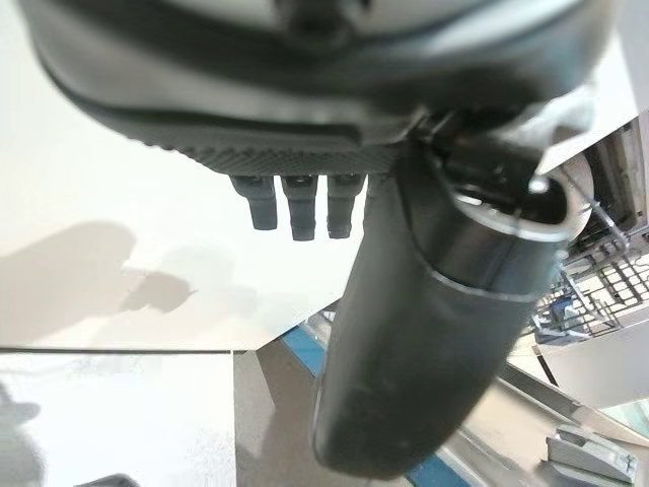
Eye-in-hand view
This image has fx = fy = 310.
(1) Which one is closer to the lens, the point at (100, 219) or the point at (578, 65), in this image?
Solution: the point at (578, 65)
(2) So how far away from us is the point at (233, 448) in this picture?
Solution: 64 centimetres
(3) Not the pixel distance, the real one: how far is the point at (100, 219) from the point at (283, 163)?
Solution: 27 centimetres
